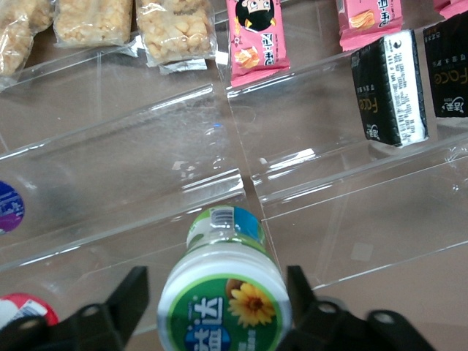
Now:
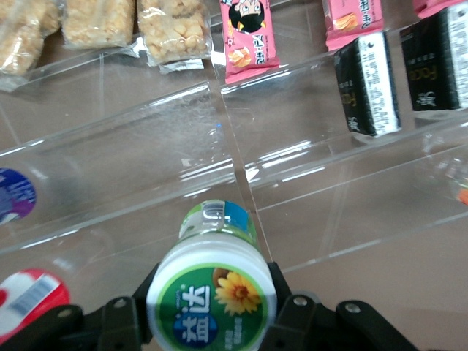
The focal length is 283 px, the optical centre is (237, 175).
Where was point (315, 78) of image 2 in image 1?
[327, 81]
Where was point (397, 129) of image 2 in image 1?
[424, 138]
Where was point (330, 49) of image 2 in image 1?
[345, 49]
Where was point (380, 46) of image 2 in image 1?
[408, 46]
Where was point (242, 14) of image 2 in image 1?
[250, 11]
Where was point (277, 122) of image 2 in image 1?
[285, 127]
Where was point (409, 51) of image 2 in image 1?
[435, 52]
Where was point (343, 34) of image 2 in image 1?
[358, 33]
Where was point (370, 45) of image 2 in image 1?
[396, 45]
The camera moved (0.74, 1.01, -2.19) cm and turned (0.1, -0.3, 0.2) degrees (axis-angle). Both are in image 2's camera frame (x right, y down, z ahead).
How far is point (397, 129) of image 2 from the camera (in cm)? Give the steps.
Match in image 1: (424, 138)
Lens distortion: small
Corrected for the turn = (424, 138) rotated by (-0.1, 0.3, -0.2) degrees = (426, 138)
Parallax in x = 426 - 397 = 29 px
Pixels from centre = 426 - 237 = 189 px
Depth = (focal length * move right - pixels from centre * move ahead) / parallax = (283 * 0.74 - 189 * (-2.19)) / 29 = (209.42 - (-413.91)) / 29 = 623.33 / 29 = 21.5 cm
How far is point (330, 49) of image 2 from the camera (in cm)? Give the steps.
Match in image 1: (345, 49)
Lens distortion: small
Corrected for the turn = (345, 49) rotated by (-0.1, 0.3, -0.2) degrees = (346, 49)
Parallax in x = 346 - 330 = 16 px
Pixels from centre = 346 - 237 = 109 px
Depth = (focal length * move right - pixels from centre * move ahead) / parallax = (283 * 0.74 - 109 * (-2.19)) / 16 = (209.42 - (-238.71)) / 16 = 448.13 / 16 = 28.0 cm
